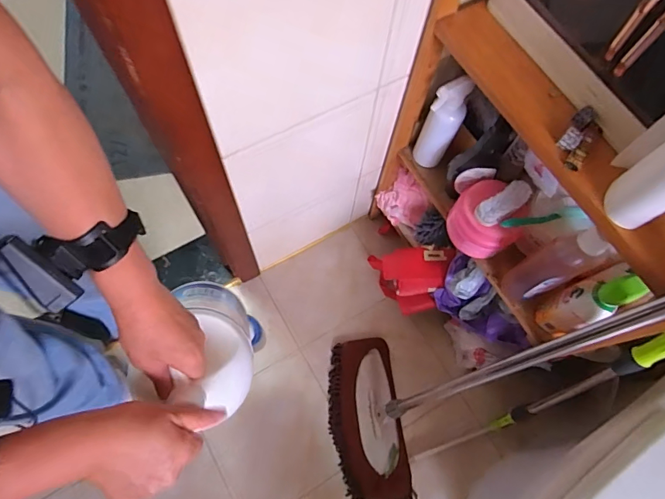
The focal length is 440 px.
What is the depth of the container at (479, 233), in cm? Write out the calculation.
Edges: (483, 179), (483, 259)
Real span ≈ 15.1 cm
Apparent span = 259 − 179 = 80 px
Depth = focal length × real span / apparent span = 440 × 15.1 / 80 = 83.0 cm
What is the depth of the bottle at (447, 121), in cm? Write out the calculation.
Edges: (463, 75), (424, 168)
Real span ≈ 18.9 cm
Apparent span = √((463 − 424)² + (168 − 75)²) = 101 px
Depth = focal length × real span / apparent span = 440 × 18.9 / 101 = 82.3 cm
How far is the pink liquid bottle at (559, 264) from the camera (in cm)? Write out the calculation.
Edges: (501, 289), (606, 241)
Real span ≈ 19.7 cm
Apparent span = √((606 − 501)² + (289 − 241)²) = 115 px
Depth = focal length × real span / apparent span = 440 × 19.7 / 115 = 75.4 cm
